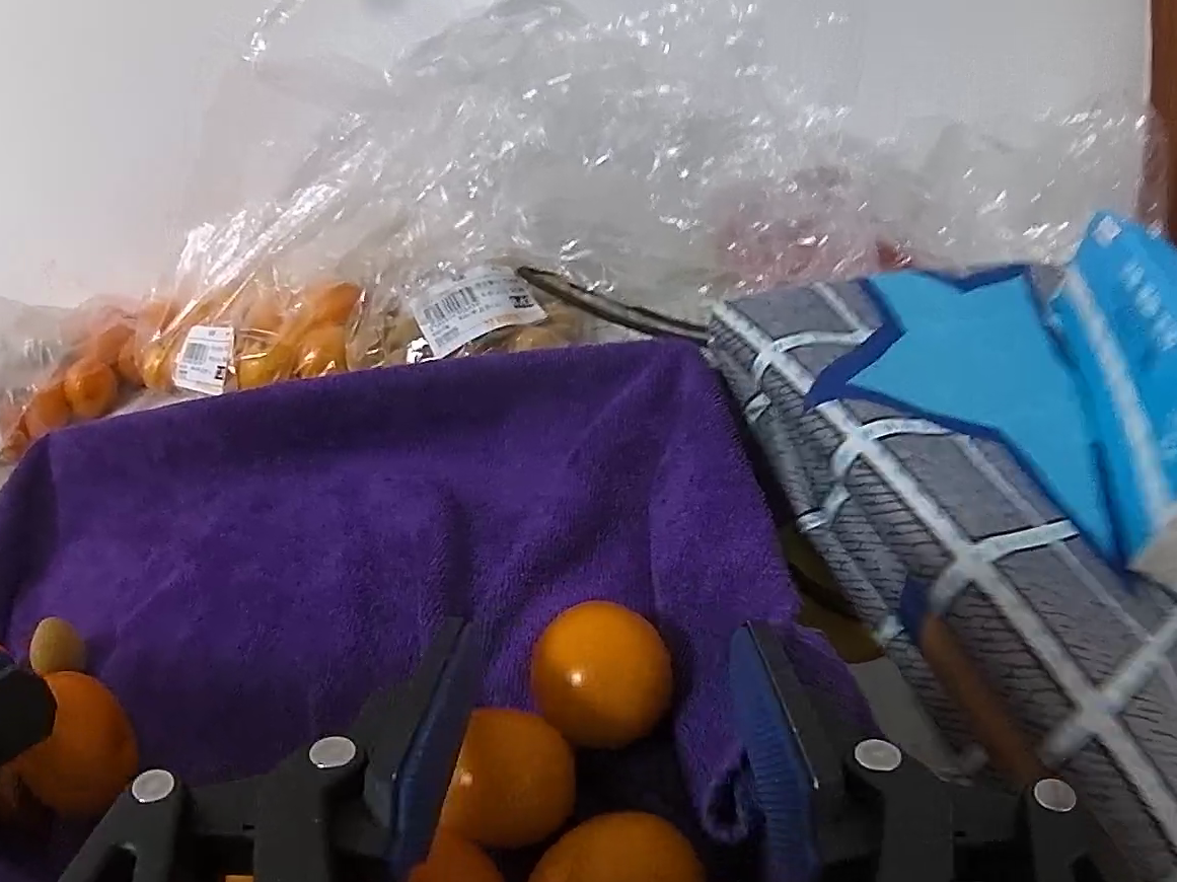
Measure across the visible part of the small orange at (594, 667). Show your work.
Real span ≈ 3.3 cm
Edges: (550, 623), (654, 727)
Span in pixels = sqrt((654 - 550)^2 + (727 - 623)^2) = 147 px
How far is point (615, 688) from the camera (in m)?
0.126
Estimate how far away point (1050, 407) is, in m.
0.176
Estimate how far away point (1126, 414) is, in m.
0.148
